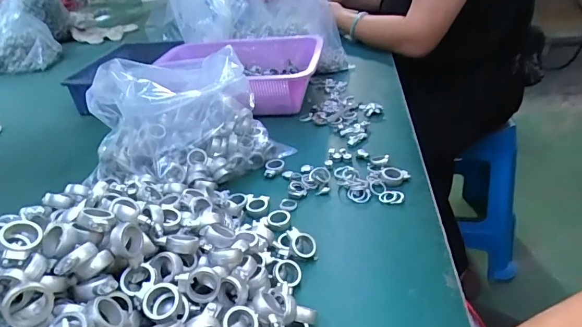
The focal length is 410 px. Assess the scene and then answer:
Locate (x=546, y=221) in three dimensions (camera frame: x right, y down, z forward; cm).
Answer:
(81.9, 18.6, 132.8)

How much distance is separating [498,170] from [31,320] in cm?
107.3

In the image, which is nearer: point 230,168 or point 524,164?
point 230,168

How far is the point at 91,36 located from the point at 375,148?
40.69 inches

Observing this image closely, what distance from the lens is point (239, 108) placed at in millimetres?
577

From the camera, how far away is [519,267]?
3.889 feet

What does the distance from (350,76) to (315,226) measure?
42.3 cm

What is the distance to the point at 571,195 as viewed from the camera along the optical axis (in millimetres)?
1437

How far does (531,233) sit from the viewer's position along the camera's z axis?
4.227 ft

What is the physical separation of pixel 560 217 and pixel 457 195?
1.050 feet

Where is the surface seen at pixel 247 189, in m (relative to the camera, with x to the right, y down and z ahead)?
(-0.054, 0.032, 0.510)

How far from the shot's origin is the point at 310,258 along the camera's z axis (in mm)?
410

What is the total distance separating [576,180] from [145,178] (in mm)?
1562

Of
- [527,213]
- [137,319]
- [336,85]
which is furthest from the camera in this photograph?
[527,213]

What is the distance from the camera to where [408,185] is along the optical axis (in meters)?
0.49

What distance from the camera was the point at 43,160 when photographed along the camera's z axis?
69.2 centimetres

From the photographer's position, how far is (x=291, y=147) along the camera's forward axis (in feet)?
1.93

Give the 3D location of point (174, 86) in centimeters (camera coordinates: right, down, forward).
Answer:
(-16.6, -11.0, 59.3)

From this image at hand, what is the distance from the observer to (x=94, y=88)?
45.3cm

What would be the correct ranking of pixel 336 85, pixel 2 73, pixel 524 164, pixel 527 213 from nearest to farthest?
pixel 336 85, pixel 2 73, pixel 527 213, pixel 524 164

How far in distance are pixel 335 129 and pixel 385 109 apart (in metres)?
0.09

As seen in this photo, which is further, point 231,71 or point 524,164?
point 524,164

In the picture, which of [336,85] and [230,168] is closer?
[230,168]
